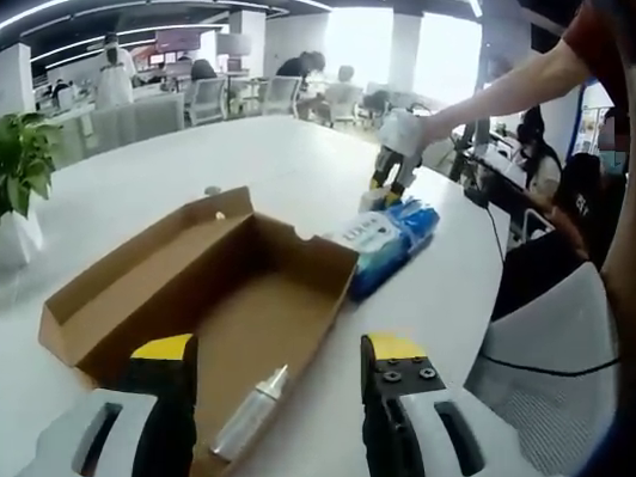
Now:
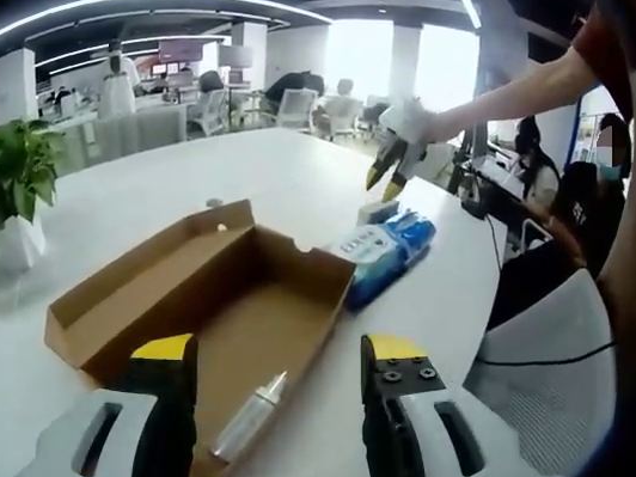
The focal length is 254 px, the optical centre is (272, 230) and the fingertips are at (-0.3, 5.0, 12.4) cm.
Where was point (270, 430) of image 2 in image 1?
[271, 428]
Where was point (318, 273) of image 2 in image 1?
[319, 260]
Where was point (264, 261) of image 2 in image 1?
[263, 248]
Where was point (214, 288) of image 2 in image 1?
[212, 278]
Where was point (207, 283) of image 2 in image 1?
[205, 273]
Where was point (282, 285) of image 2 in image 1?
[282, 273]
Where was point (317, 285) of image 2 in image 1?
[318, 273]
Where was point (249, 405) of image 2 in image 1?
[249, 401]
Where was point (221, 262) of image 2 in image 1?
[220, 251]
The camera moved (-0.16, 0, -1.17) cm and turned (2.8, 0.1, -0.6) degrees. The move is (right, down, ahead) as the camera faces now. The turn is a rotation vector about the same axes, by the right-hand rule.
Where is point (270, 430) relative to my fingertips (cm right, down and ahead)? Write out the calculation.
In image 1: (271, 428)
Lens distortion: too large to triangulate
Depth by eye ≈ 20.3 cm
Right of the camera ≈ -0.2 cm
Down from the camera ≈ 21.0 cm
From the fingertips = (right, down, depth) - fingertips = (-0.2, 21.0, 20.3) - (-0.3, 5.0, 12.4) = (0.1, 16.0, 7.9) cm
If I closed now, would that point be between the fingertips? no
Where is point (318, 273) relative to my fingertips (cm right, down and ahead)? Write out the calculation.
In image 1: (319, 260)
Lens distortion: small
Corrected for the turn = (319, 260) rotated by (-2.8, -0.1, 0.6) degrees = (318, 273)
Parallax in x = 318 - 318 = 0 px, too small to triangulate
Depth by eye ≈ 33.0 cm
Right of the camera ≈ 6.1 cm
Down from the camera ≈ 5.7 cm
From the fingertips = (right, down, depth) - fingertips = (6.1, 5.7, 33.0) - (-0.3, 5.0, 12.4) = (6.4, 0.7, 20.6) cm
If I closed now, would that point be between the fingertips? no
